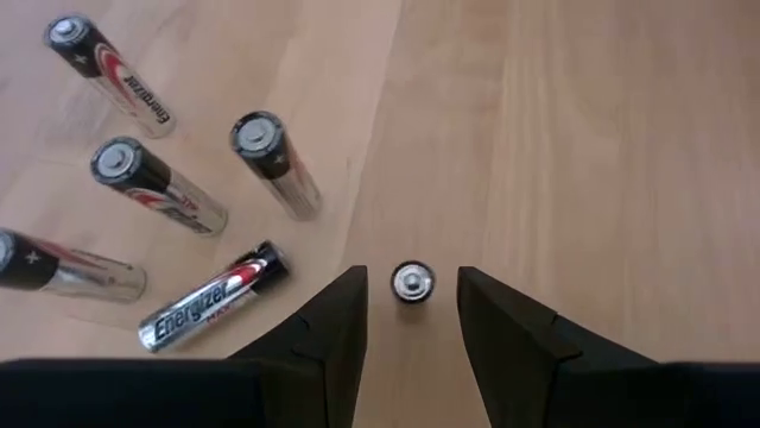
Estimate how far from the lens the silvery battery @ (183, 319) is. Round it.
It's roughly 5 inches from the lens.
